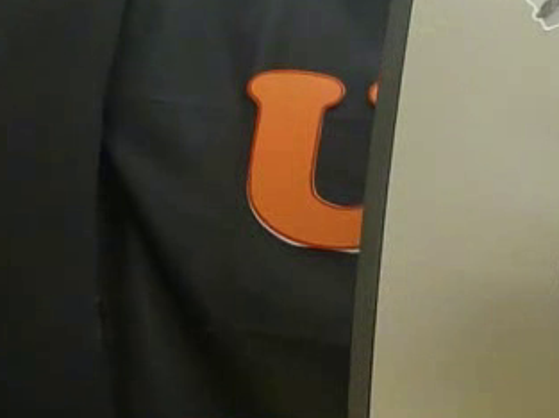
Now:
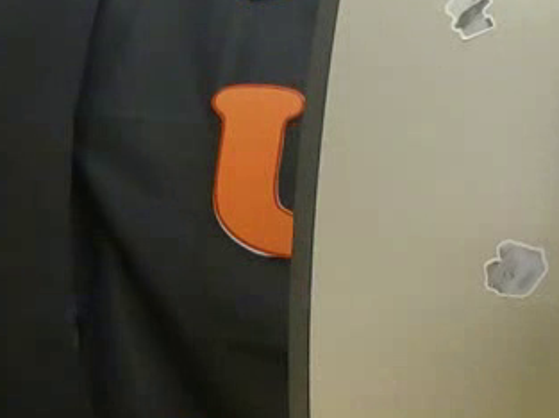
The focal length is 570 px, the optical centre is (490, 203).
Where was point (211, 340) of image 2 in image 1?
[240, 332]
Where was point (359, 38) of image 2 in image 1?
[437, 24]
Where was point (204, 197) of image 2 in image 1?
[237, 185]
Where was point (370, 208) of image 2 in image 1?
[445, 200]
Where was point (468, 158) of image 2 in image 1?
[549, 151]
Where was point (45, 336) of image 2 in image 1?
[67, 326]
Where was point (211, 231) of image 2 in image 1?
[243, 220]
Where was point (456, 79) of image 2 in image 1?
[537, 70]
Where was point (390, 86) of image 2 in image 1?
[469, 75]
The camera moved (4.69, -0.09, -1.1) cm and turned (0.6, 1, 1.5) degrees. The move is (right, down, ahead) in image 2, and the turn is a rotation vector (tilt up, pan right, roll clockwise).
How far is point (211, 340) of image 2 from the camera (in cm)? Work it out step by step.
In image 1: (240, 332)
Lens distortion: too large to triangulate
Estimated depth ≈ 79.7 cm
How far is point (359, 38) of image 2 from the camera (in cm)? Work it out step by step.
In image 1: (437, 24)
Lens distortion: too large to triangulate
Estimated depth ≈ 38.3 cm
